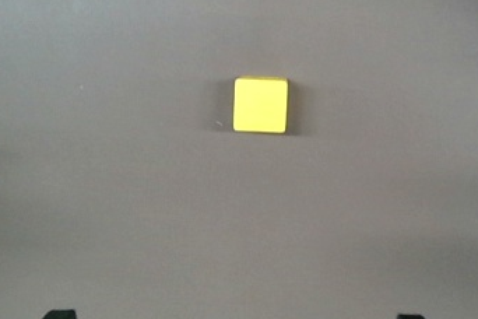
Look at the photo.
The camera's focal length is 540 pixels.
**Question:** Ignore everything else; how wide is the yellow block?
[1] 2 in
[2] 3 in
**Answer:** [1] 2 in

